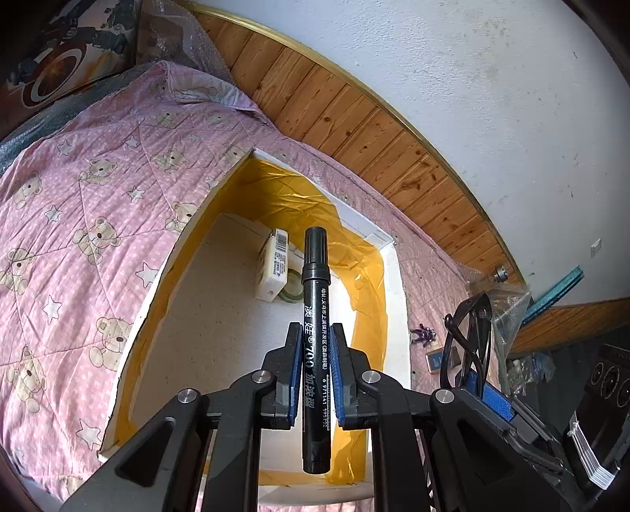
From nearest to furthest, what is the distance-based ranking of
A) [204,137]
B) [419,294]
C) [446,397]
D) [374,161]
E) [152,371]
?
[446,397] < [152,371] < [204,137] < [419,294] < [374,161]

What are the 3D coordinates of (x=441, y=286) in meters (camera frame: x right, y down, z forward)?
(0.384, 0.058, 0.659)

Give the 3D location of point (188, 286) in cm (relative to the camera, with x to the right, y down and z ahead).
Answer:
(-14.2, 2.1, 24.6)

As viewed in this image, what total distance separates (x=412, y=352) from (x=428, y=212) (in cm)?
45.6

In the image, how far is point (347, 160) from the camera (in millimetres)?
609

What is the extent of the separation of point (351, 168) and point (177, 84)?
0.50 metres

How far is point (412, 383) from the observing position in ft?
1.24

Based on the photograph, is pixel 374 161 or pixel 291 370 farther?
pixel 374 161

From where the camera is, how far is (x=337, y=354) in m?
0.10

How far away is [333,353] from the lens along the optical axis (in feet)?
0.33

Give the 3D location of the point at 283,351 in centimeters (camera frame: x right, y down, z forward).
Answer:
(-1.3, 3.6, 9.7)

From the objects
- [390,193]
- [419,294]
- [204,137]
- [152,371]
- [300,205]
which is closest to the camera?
[152,371]

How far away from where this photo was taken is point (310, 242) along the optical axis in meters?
0.14

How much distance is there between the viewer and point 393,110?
48.3 cm

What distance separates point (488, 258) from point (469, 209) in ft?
0.86

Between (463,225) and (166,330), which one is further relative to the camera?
(463,225)

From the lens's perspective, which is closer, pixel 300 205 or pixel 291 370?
pixel 291 370

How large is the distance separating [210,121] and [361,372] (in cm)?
52.9

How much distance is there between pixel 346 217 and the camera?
0.31 meters

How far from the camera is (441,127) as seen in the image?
1.605 ft

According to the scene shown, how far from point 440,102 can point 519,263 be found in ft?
2.46

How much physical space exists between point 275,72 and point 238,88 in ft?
0.35

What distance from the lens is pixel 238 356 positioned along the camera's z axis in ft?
0.80
